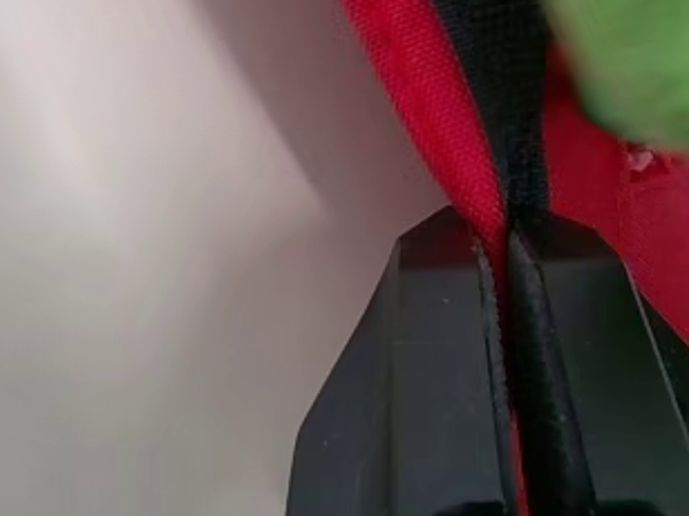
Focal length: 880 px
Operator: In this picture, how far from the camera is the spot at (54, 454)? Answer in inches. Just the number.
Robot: 3.2
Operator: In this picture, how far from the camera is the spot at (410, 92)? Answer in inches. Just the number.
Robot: 3.7
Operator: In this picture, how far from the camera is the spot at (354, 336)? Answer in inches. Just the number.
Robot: 3.0
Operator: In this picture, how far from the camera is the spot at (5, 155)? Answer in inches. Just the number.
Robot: 3.4
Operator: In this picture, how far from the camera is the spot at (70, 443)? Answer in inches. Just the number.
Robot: 3.3
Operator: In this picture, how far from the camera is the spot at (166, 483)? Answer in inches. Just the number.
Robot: 3.4
